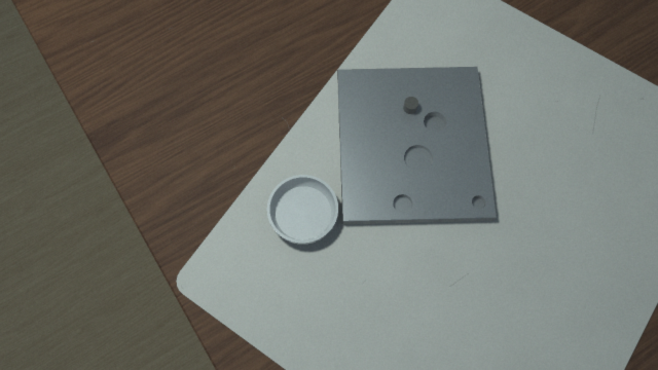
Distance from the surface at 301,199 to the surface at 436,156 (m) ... 0.139
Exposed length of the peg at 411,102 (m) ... 0.011
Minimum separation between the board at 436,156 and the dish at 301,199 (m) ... 0.005
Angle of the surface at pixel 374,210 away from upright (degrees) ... 90
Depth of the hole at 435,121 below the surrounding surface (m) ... 0.010
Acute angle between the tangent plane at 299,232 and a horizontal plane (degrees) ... 0
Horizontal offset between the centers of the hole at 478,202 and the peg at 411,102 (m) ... 0.118
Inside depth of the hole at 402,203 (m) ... 0.006
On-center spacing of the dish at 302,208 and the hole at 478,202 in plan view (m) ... 0.169
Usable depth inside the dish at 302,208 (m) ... 0.015
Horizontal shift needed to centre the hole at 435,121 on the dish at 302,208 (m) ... 0.161
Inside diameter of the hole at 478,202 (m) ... 0.014
